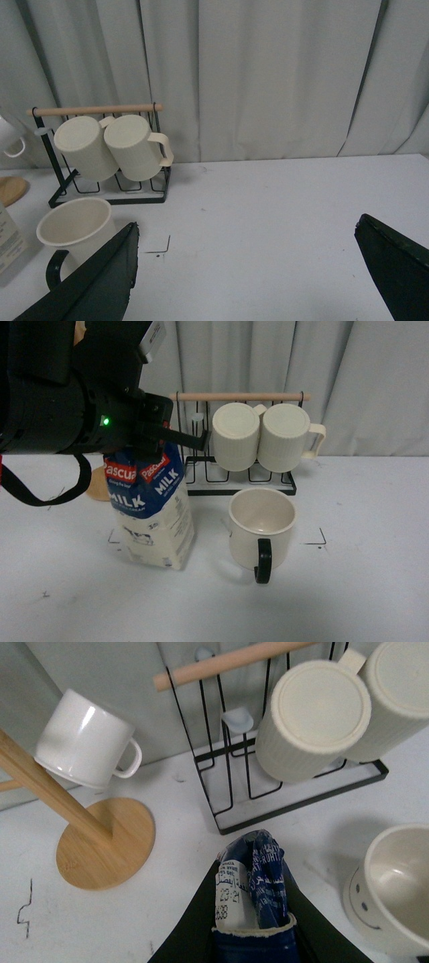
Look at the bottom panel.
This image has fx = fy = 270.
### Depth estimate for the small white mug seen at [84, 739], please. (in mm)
222 mm

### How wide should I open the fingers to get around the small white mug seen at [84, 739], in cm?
9.0 cm

